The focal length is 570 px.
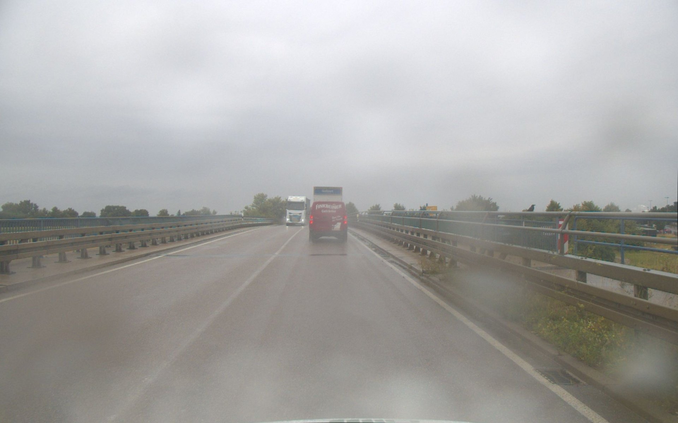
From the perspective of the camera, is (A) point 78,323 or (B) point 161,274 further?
(B) point 161,274

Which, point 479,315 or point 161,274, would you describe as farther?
point 161,274

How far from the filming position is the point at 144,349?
6.21 m

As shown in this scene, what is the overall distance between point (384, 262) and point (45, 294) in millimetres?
9265

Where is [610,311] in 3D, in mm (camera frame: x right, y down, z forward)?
(2872, 1066, 6162)

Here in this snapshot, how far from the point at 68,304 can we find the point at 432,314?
18.3 feet

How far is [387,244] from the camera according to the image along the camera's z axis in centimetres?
2426

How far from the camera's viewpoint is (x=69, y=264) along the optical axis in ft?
45.6

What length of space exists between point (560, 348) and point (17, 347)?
11.4 m

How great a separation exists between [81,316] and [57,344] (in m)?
1.69

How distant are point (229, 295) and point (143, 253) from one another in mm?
9486

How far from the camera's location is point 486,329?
7.40 meters

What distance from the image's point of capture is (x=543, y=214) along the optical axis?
14376 mm

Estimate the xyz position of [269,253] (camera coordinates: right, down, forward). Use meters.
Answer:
(-2.60, 1.51, 19.76)

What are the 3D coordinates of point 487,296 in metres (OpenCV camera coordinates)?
(2.30, 1.37, 9.19)

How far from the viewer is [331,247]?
26426mm

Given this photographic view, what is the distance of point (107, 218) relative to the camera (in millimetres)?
19706

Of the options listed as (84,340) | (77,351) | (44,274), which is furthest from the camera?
(44,274)

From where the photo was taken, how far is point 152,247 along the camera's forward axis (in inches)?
810

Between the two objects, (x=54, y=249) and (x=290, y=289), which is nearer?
(x=290, y=289)

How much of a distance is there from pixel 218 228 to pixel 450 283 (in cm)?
2756

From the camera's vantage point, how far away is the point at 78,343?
6.42m

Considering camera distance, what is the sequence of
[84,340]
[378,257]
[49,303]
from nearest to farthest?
[84,340], [49,303], [378,257]
